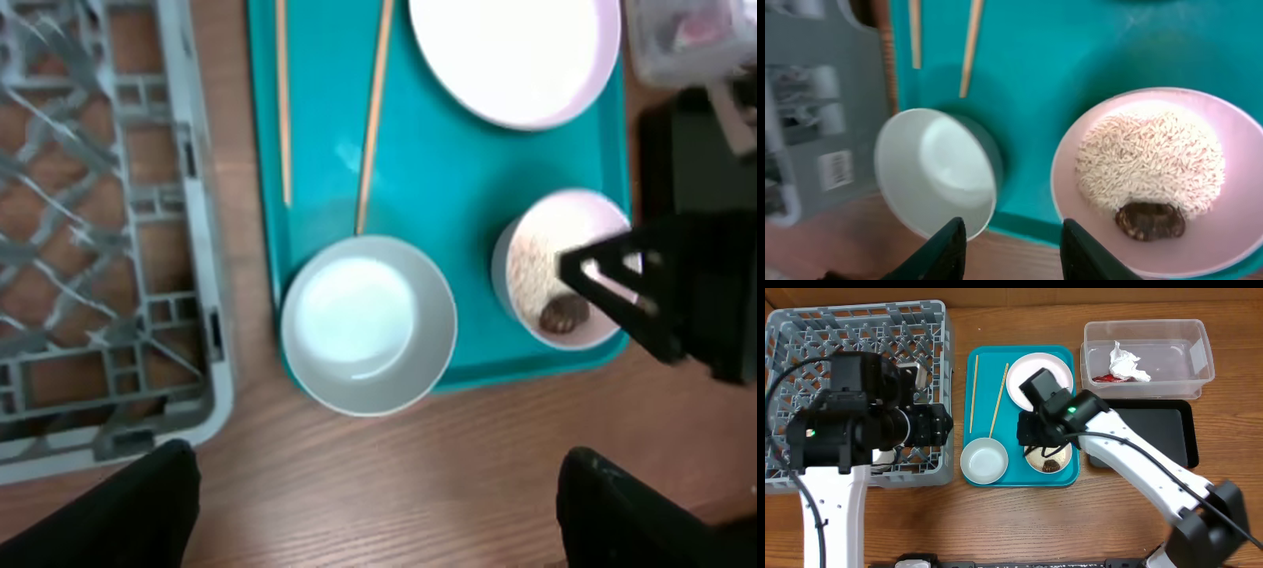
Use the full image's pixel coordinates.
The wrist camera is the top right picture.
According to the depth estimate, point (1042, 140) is 216 mm from the camera.
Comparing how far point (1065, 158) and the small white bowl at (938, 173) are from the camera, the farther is the small white bowl at (938, 173).
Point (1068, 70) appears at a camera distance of 194 mm.
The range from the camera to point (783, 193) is 200 mm.
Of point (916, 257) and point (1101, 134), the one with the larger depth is point (1101, 134).
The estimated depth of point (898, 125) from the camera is 214 mm.
